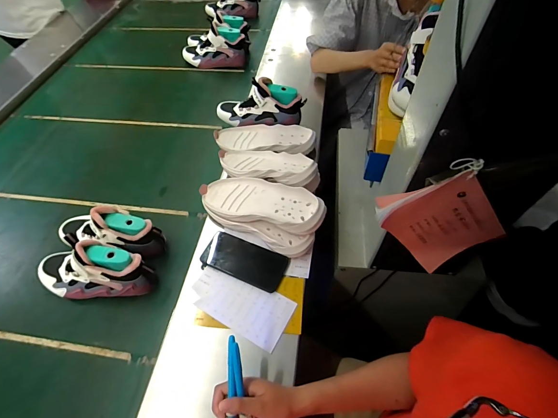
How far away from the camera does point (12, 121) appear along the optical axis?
928 mm

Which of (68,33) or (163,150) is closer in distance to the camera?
(163,150)

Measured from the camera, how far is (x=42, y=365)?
1.732 ft

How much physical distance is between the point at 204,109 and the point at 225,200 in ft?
1.552

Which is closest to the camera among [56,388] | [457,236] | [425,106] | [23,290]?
[425,106]

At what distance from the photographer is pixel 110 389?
495mm

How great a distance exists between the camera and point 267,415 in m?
0.387

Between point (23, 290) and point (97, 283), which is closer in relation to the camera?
point (97, 283)

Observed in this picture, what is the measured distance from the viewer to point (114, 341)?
540 millimetres

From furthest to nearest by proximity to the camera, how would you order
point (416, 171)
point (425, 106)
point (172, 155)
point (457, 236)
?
point (172, 155) → point (457, 236) → point (416, 171) → point (425, 106)

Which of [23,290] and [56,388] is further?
[23,290]

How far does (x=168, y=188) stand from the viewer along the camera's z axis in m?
0.745

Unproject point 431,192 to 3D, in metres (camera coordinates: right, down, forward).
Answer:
(0.191, -0.020, 0.369)

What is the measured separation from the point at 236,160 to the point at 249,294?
311 mm

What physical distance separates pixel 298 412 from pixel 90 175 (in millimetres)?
734

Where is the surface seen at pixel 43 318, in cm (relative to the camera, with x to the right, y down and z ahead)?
(-46.1, 21.4, 57.5)

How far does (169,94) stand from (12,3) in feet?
2.645

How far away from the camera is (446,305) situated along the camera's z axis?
68.0cm

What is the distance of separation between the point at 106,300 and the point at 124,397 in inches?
7.45

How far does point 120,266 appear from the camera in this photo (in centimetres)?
52.2

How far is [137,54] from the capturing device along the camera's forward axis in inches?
46.52

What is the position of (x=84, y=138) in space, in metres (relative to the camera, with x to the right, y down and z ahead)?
(-0.550, -0.201, 0.832)

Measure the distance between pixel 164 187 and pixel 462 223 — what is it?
2.122ft
